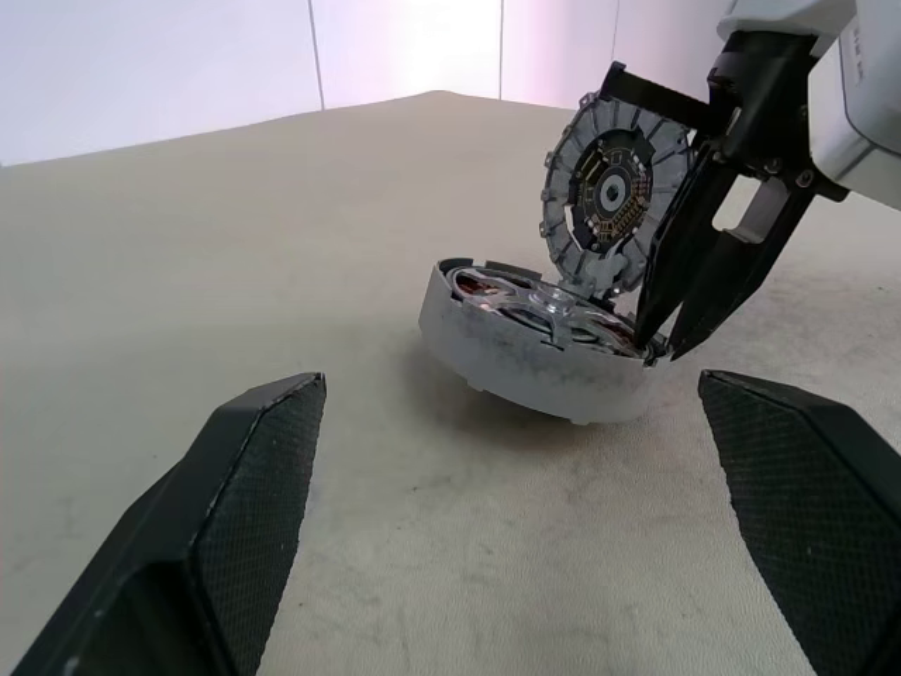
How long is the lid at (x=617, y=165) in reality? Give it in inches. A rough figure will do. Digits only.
3
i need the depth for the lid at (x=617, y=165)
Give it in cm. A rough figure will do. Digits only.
21
